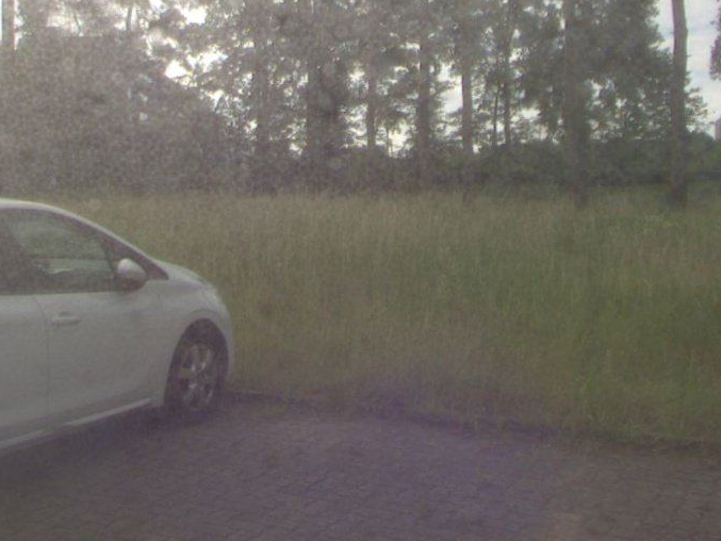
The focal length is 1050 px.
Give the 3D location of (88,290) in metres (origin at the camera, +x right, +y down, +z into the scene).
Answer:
(-1.52, 0.11, 5.75)

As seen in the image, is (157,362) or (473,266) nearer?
(157,362)

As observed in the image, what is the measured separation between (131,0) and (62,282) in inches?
2131

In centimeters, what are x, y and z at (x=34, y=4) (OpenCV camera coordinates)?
(-1924, -1507, 5924)

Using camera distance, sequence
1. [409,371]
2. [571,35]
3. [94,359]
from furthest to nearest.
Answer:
[571,35], [409,371], [94,359]

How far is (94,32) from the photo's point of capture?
207 ft

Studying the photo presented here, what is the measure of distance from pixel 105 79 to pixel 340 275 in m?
54.1

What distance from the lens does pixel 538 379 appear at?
22.8 ft

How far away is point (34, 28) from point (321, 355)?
2367 inches

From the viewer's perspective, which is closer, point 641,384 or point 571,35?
point 641,384

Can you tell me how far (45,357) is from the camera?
5297mm

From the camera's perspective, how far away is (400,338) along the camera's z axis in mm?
8058

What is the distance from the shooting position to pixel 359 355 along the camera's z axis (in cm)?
765

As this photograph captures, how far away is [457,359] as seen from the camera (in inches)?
285

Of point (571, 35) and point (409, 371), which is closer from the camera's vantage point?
point (409, 371)

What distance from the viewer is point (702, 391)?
6.89 meters

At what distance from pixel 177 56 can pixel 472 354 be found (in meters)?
53.1

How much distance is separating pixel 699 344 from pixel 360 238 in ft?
13.6

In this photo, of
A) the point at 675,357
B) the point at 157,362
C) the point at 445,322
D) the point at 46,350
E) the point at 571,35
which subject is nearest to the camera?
the point at 46,350

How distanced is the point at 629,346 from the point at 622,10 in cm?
4390

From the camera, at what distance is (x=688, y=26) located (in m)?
44.3

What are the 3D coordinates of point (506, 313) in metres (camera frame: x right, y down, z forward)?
(1.19, 0.33, 8.91)

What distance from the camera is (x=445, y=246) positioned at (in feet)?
37.3
